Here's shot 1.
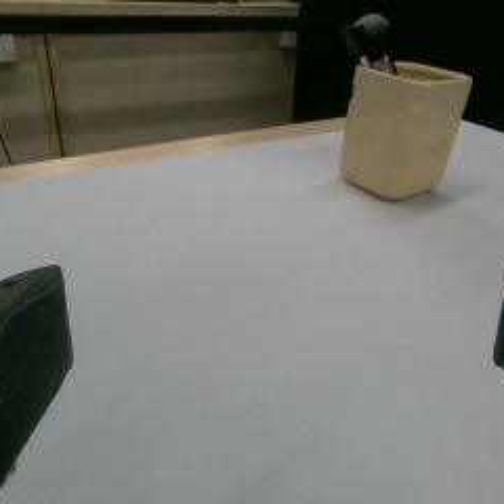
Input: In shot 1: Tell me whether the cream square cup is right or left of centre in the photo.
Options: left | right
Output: right
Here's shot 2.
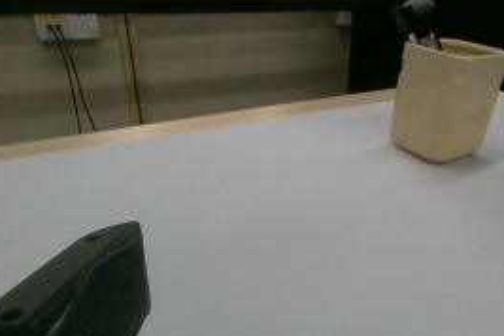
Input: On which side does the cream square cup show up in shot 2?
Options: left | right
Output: right
